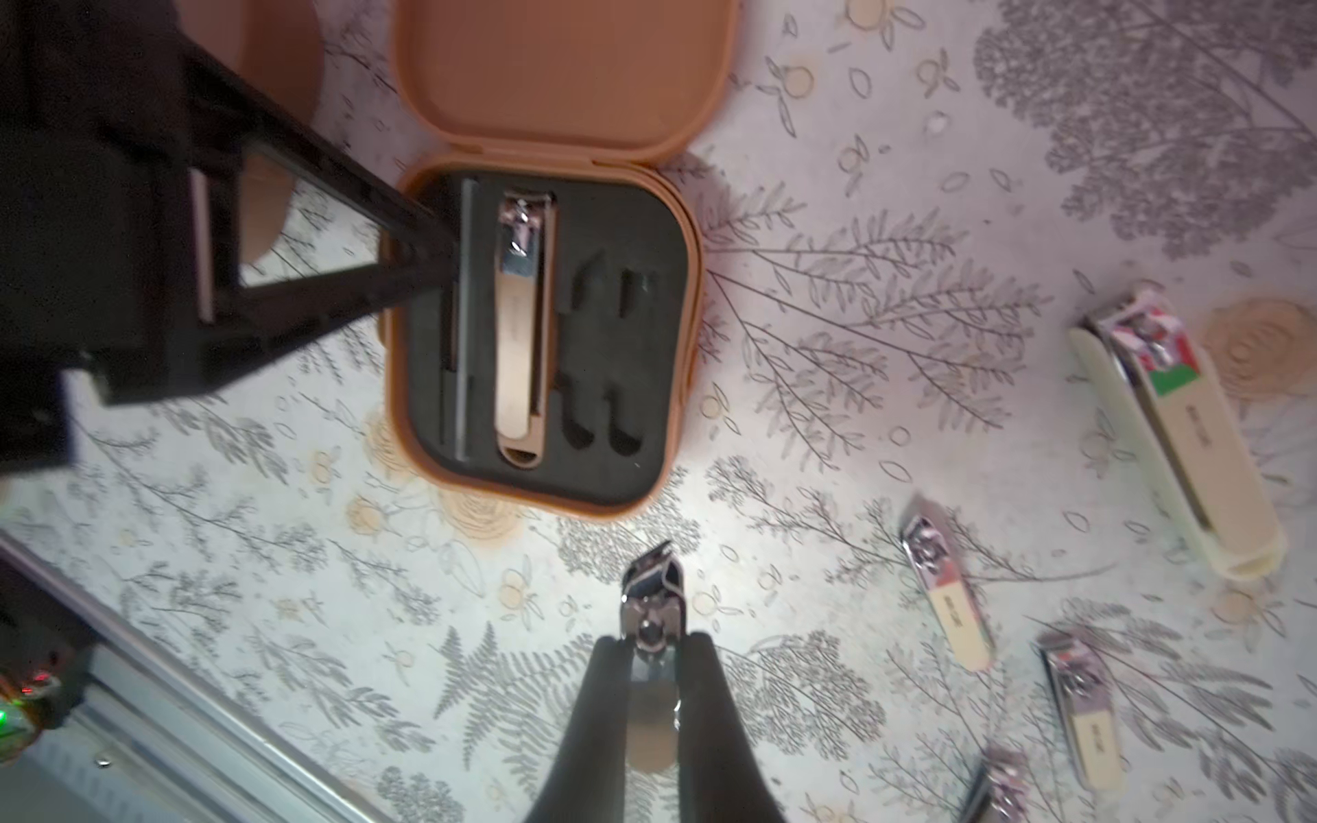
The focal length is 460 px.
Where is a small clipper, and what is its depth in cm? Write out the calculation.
Position in the image: (926, 533)
Opposite edges: (912, 503), (982, 669)
Size in the image = sqrt((982 - 912)^2 + (669 - 503)^2) = 180 px
Actual size ≈ 6.0 cm
Depth = focal length * actual size / size in the image = 460 * 6.0 / 180 = 15.3 cm
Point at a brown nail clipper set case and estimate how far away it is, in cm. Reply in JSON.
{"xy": [542, 361], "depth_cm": 15.8}
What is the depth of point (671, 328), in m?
0.149
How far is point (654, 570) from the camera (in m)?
0.091
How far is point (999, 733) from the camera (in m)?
0.166
